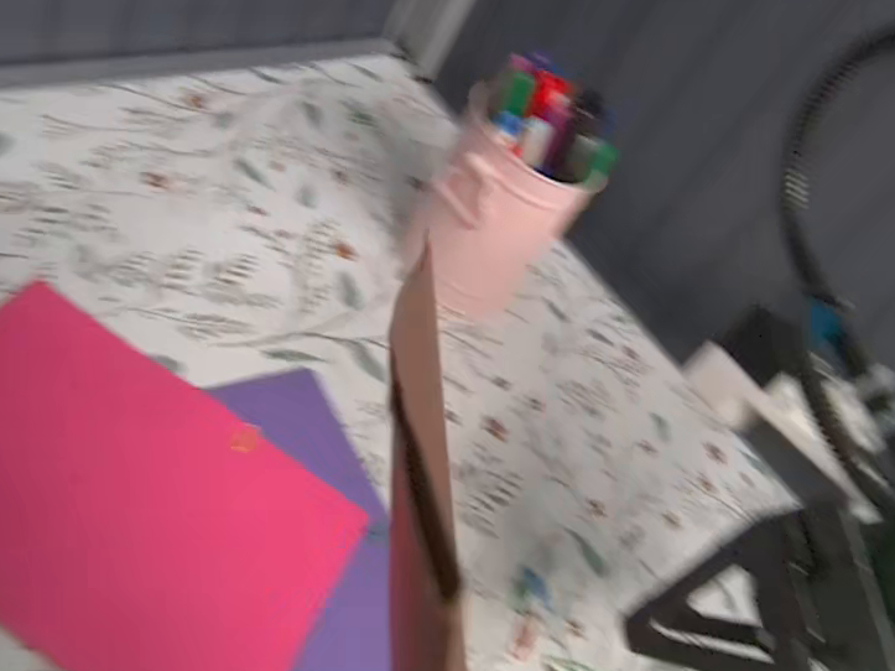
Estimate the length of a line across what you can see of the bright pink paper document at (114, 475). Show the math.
Real span ~ 14.3 cm
Edges: (5, 628), (182, 382)
Apparent span = sqrt((182 - 5)**2 + (628 - 382)**2) = 303 px
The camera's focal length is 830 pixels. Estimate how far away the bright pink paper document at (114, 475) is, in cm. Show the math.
Depth = focal length * real span / apparent span = 830 * 14.3 / 303 = 39.2 cm
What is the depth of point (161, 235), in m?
0.496
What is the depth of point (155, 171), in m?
0.526
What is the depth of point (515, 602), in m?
0.454
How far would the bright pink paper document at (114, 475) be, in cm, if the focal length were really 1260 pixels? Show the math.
Depth = focal length * real span / apparent span = 1260 * 14.3 / 303 = 59.5 cm
